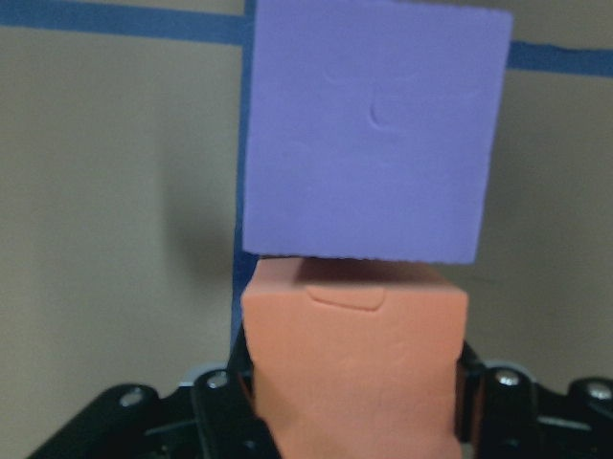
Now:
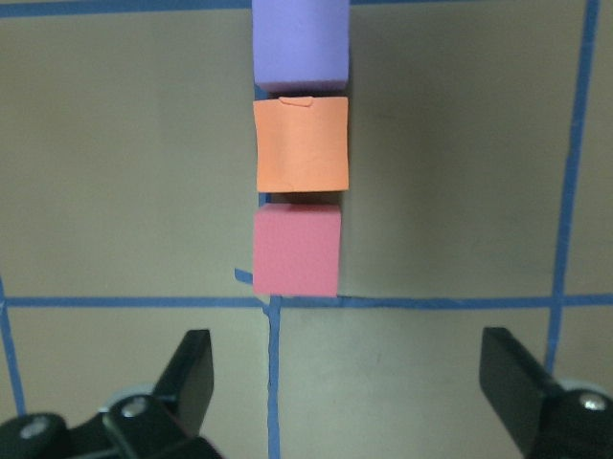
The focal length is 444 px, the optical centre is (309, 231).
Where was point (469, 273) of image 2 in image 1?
out of view
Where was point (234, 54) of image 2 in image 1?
[207, 93]
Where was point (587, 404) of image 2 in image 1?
on the gripper
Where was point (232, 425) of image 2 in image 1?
out of view
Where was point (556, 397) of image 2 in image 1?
on the gripper
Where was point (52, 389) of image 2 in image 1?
out of view
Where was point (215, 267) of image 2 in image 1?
out of view
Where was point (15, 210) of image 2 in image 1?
out of view
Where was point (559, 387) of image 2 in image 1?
on the gripper
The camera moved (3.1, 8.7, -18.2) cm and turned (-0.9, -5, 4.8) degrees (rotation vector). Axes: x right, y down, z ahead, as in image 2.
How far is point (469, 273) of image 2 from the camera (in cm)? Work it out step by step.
Same point in image 1: out of view, so can't triangulate
Depth ≈ 36.1 cm
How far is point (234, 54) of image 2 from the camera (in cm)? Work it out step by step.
Same point in image 1: (207, 93)
Lens distortion: small
Corrected for the turn = (207, 93) rotated by (0.9, 5, -4.8) degrees = (235, 95)
Shift in y = 95 - 54 = 41 px
Pixels from centre = 95 - 231 = -136 px
Depth = (focal length × move down - pixels from centre × move ahead) / shift = (444 × 8.7 - (-136) × (-18.2)) / 41 = (3862.8 - 2475.2) / 41 = 1387.6 / 41 = 33.8 cm
